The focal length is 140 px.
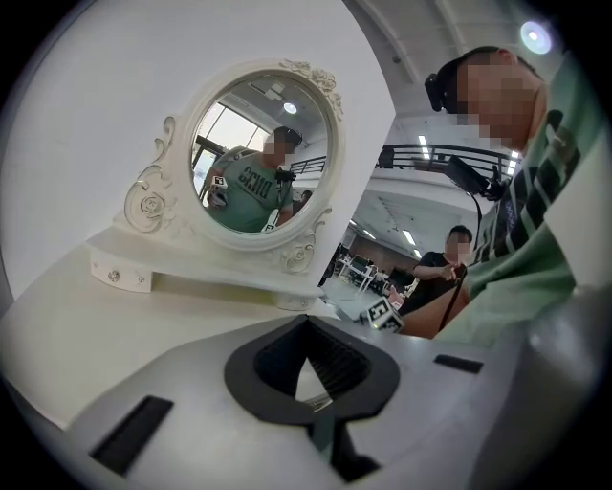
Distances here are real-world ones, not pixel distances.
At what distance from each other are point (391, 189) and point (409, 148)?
50.04 inches

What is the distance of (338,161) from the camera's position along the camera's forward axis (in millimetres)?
522

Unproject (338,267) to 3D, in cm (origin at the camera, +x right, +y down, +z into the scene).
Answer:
(132.1, 92.9, 563.8)

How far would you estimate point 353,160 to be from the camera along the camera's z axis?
589 mm

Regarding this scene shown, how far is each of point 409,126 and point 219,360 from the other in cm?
570.9

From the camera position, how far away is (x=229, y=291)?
1.454 feet

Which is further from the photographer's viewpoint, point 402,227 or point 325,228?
point 402,227

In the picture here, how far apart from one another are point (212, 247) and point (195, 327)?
0.24 m

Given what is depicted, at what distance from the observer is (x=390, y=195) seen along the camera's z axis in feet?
8.62

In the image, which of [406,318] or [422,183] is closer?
[406,318]

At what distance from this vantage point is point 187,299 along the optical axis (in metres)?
0.31

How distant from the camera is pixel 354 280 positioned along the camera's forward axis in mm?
5426

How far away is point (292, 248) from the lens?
56.0 centimetres

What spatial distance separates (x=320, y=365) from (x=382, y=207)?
417.9 cm

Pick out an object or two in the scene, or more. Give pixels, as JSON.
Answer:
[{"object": "tabletop", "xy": [87, 326]}]

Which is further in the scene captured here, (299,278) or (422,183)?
(422,183)

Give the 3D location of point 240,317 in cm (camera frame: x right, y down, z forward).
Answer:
(-18.4, 20.6, 36.1)

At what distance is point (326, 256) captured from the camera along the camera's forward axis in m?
0.73
